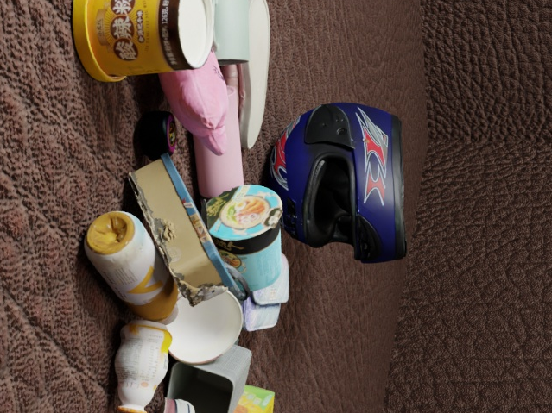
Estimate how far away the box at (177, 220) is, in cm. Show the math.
Opposite edges: (144, 166), (212, 297)
Actual size ~ 17.2 cm
Size in pixels = sqrt((212 - 144)**2 + (297 - 166)**2) = 148 px
Focal length ~ 790 px
Depth = focal length * actual size / size in pixels = 790 * 17.2 / 148 = 91.8 cm
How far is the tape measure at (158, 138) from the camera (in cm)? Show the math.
Opposite edges: (155, 110), (155, 159)
Actual size ~ 5.9 cm
Size in pixels = 159 - 110 = 49 px
Depth = focal length * actual size / size in pixels = 790 * 5.9 / 49 = 95.1 cm
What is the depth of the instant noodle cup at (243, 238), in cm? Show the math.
Opposite edges: (252, 184), (252, 292)
Actual size ~ 14.9 cm
Size in pixels = 292 - 184 = 108 px
Depth = focal length * actual size / size in pixels = 790 * 14.9 / 108 = 109.0 cm
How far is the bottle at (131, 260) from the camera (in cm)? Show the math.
Opposite edges: (100, 215), (166, 321)
Actual size ~ 14.3 cm
Size in pixels = sqrt((166 - 100)**2 + (321 - 215)**2) = 125 px
Depth = focal length * actual size / size in pixels = 790 * 14.3 / 125 = 90.4 cm
